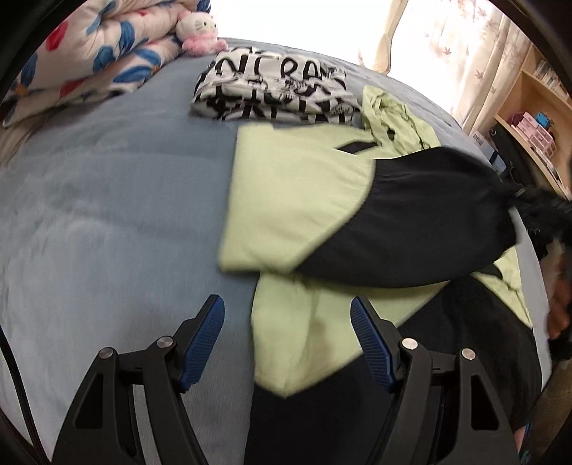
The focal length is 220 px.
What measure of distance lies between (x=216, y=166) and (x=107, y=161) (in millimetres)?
160

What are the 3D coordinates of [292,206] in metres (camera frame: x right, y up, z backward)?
(0.007, 0.031, -0.182)

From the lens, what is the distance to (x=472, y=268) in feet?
0.487

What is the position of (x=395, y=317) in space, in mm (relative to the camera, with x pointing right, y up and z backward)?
(98, -66, -168)

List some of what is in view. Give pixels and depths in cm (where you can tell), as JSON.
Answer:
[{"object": "folded black-and-white printed garment", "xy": [274, 88], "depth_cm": 31.0}, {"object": "black sleeve", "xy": [412, 229]}, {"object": "blue bed cover", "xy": [107, 215], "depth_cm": 17.0}, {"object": "pink plush toy", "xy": [200, 33]}, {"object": "floral quilt", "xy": [93, 53]}]

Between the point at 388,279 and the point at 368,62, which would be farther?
the point at 368,62

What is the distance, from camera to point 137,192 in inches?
7.63

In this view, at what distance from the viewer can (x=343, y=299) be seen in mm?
170

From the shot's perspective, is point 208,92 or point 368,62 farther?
point 368,62

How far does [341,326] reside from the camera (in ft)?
0.514

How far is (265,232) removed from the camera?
17.0 cm

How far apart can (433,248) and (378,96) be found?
0.492 meters

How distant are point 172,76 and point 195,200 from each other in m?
0.462

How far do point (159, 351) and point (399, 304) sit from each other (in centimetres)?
19.0

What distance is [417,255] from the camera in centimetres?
16.0

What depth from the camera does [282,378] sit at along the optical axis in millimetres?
124

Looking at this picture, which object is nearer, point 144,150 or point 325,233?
point 325,233

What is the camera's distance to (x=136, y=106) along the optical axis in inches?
11.53
